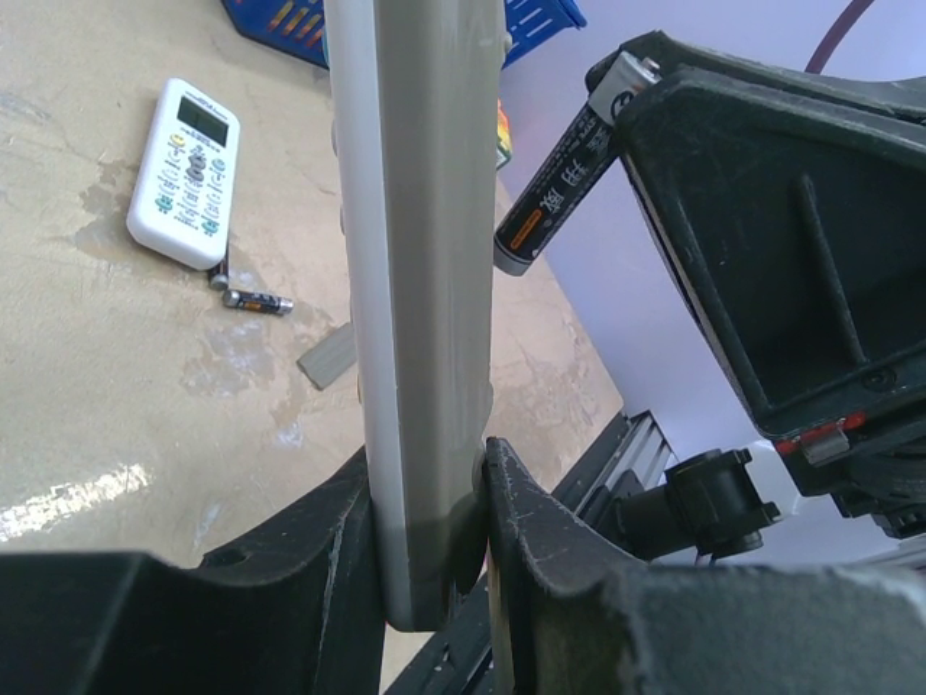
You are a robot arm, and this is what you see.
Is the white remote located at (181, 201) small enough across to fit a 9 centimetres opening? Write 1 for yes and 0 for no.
1
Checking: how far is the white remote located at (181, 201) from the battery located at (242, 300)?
about 6.1 centimetres
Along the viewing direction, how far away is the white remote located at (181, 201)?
about 30.2 centimetres
